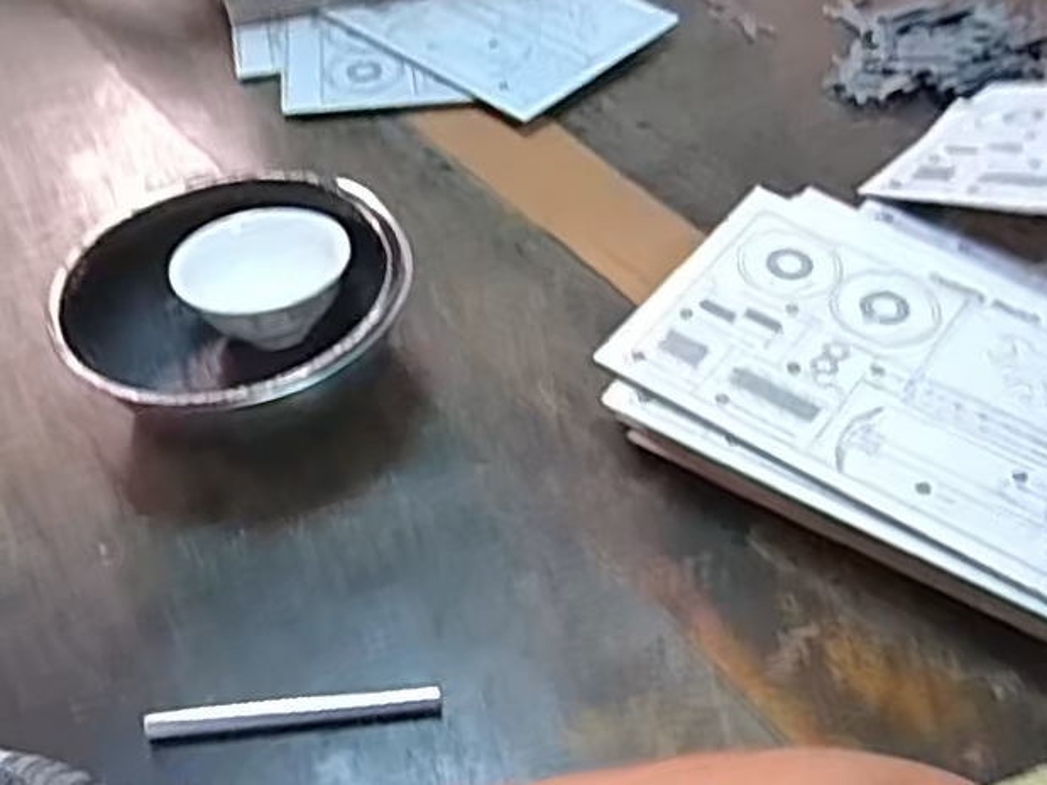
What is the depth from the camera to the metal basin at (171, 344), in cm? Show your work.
Opposite edges: (47, 317), (413, 271)
Actual size across the line of sight ≈ 26.9 cm
Apparent size = √((413 - 47)² + (317 - 271)²) = 369 px
Focal length ≈ 1020 px
Distance from the camera = focal length × actual size / apparent size = 1020 × 26.9 / 369 = 74.4 cm
